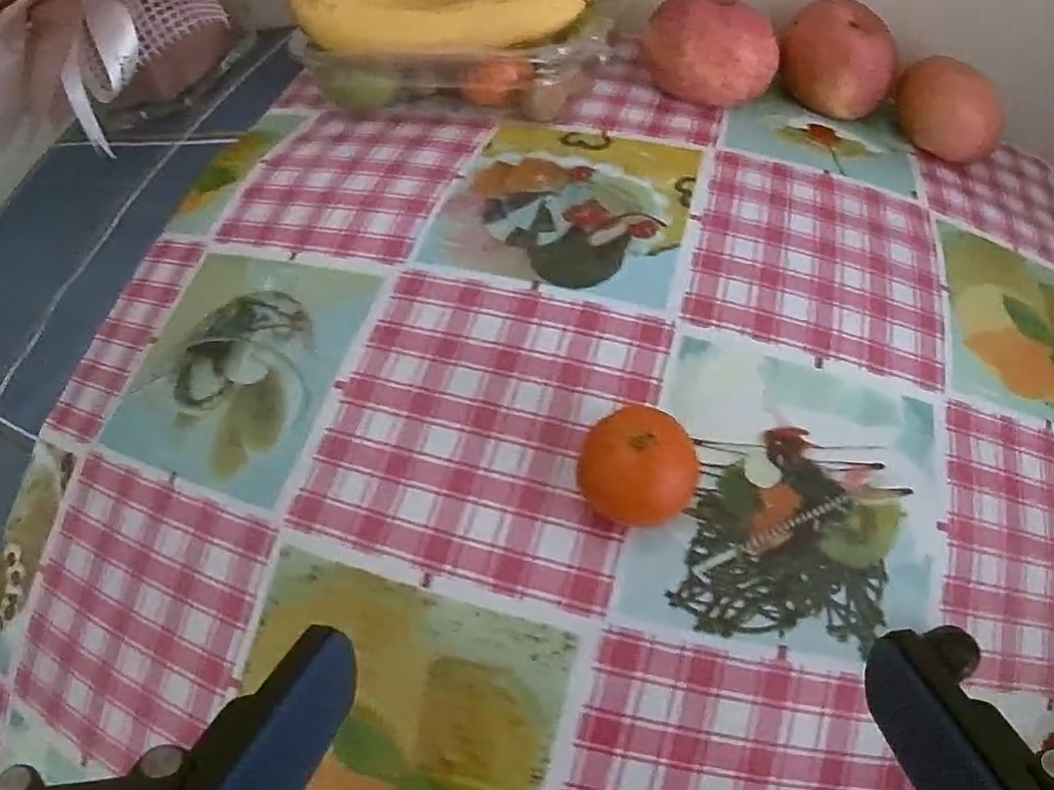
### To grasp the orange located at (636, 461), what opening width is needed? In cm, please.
3.7

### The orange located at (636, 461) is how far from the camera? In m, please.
0.187

